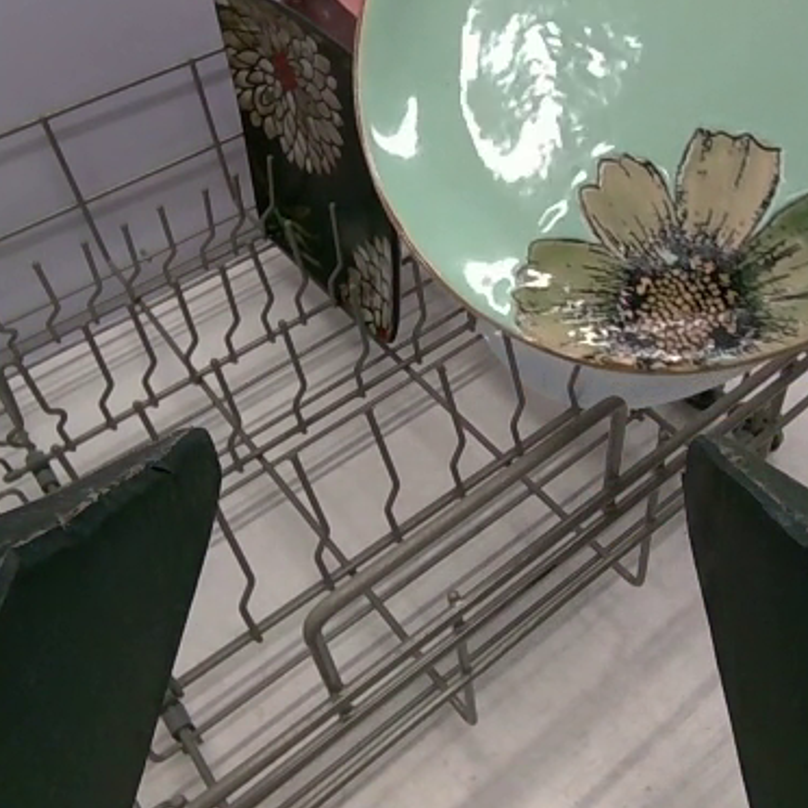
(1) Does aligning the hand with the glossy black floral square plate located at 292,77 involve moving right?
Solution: no
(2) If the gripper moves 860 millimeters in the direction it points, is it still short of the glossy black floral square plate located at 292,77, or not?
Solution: no
